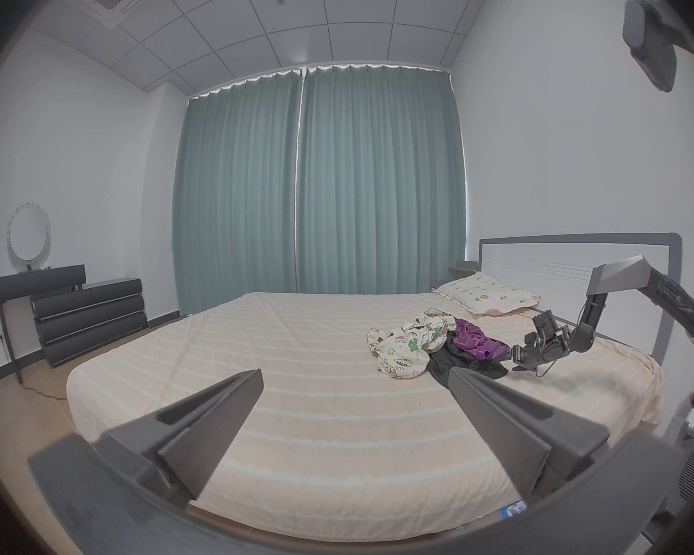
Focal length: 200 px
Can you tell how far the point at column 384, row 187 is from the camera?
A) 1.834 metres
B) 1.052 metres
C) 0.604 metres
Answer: A) 1.834 metres
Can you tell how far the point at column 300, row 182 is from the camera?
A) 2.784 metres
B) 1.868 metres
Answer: B) 1.868 metres
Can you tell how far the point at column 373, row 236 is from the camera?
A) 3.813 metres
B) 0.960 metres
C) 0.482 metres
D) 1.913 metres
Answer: D) 1.913 metres
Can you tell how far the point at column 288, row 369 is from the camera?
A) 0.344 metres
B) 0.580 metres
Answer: B) 0.580 metres
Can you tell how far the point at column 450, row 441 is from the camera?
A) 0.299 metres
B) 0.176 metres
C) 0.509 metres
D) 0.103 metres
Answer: A) 0.299 metres
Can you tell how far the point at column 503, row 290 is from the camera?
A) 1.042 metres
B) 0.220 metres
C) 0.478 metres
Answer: A) 1.042 metres
